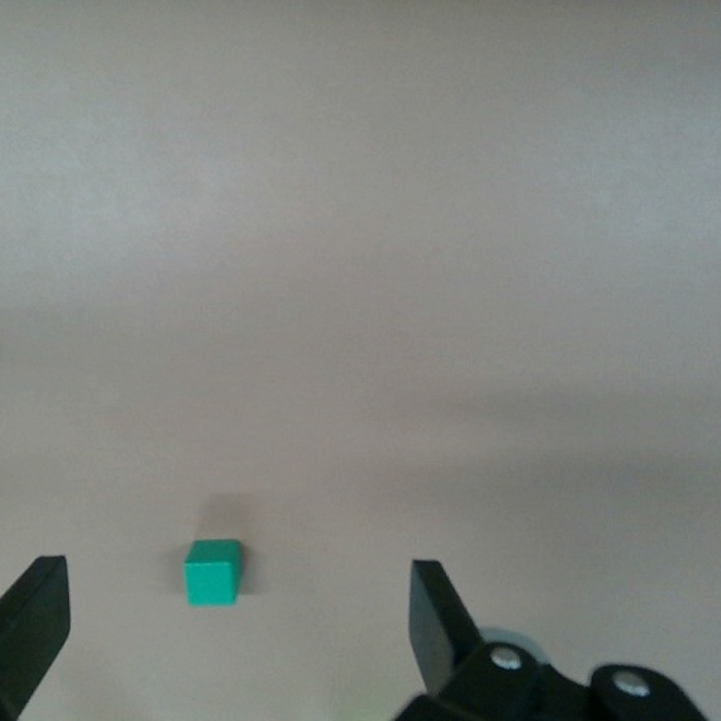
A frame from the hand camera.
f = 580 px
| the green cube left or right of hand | left |
